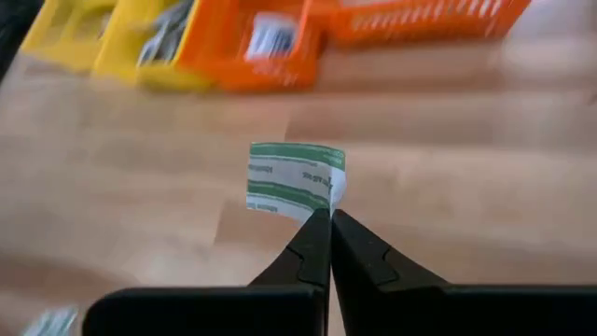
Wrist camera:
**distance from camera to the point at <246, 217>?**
248 mm.

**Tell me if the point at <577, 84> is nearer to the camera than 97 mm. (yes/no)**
No.

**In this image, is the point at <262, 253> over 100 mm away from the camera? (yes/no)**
Yes.

